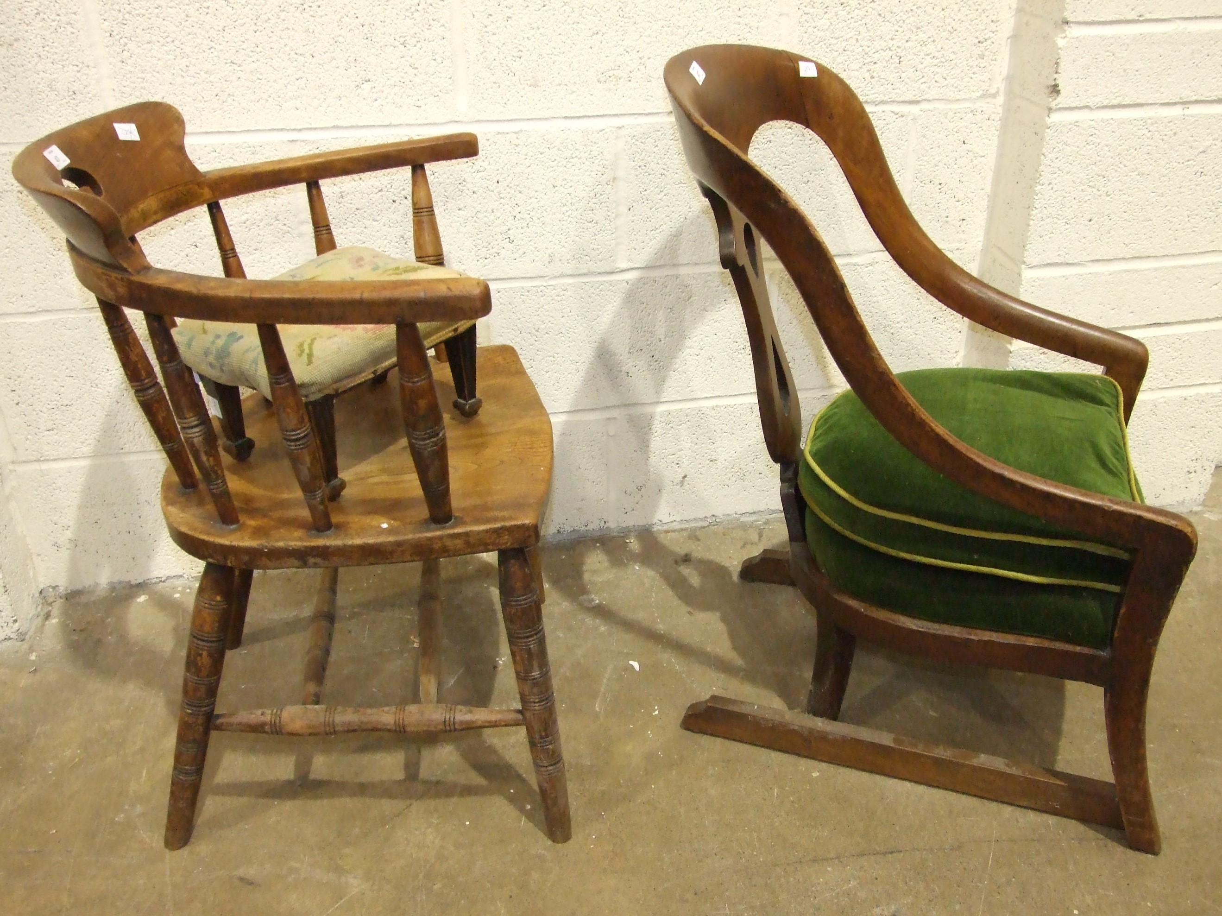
The width of the green velvet cushion at (964, 527) is 43cm.
Along its longest axis, the chair armrest at (285, 295) measures 45cm.
The distance from the camera to the chair armrest at (285, 295) is 154cm.
